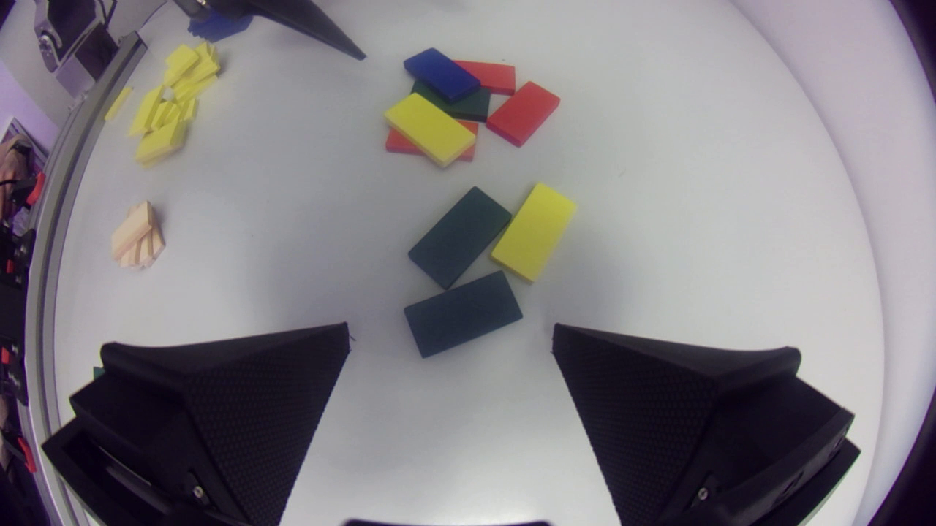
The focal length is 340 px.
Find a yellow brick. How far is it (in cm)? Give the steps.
Position in the image: (534, 230)
Opposite edges: (513, 218), (556, 245)
Size in the image = √((556 - 513)² + (245 - 218)²) = 51 px
Actual size ≈ 2.1 cm
Depth = focal length · actual size / size in the image = 340 · 2.1 / 51 = 14.0 cm
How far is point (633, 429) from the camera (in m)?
0.06
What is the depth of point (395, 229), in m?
0.14
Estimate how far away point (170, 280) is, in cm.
13.3
